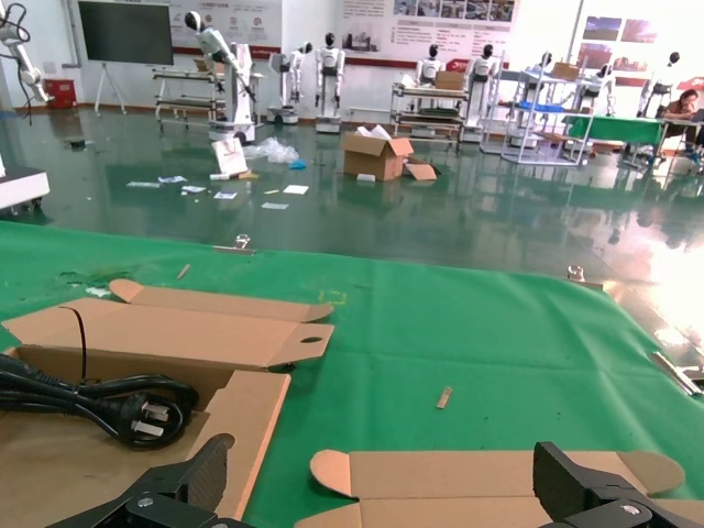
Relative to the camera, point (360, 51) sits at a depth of 5.5 meters.
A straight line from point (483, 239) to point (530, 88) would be 2.9 meters long.
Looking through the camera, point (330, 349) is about 0.5 meters away.
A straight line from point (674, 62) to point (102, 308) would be 6.3 meters long.
